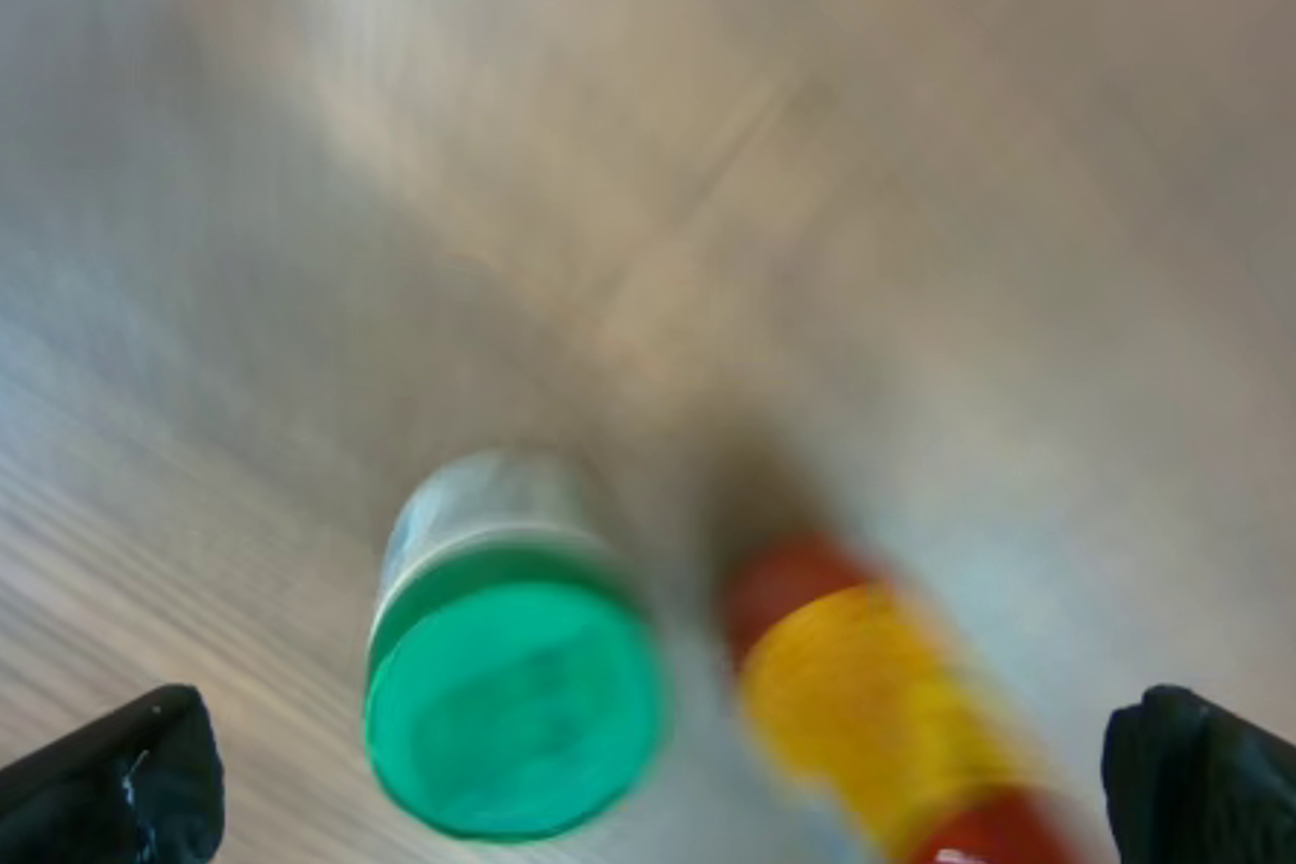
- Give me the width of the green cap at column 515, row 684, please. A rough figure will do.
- ~63 mm
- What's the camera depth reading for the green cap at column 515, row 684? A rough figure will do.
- ~209 mm
